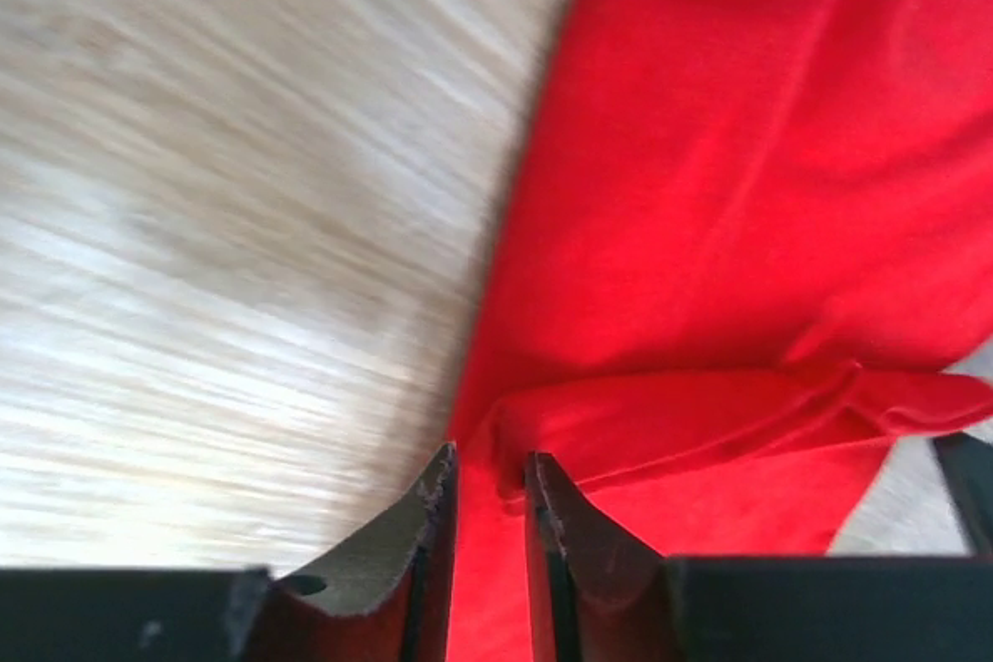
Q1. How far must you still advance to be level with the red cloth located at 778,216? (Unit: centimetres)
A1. 6.7 centimetres

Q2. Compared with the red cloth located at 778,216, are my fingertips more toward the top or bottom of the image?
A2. Bottom

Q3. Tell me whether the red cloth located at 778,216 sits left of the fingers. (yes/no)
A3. No

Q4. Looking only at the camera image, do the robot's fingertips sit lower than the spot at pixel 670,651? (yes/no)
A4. No

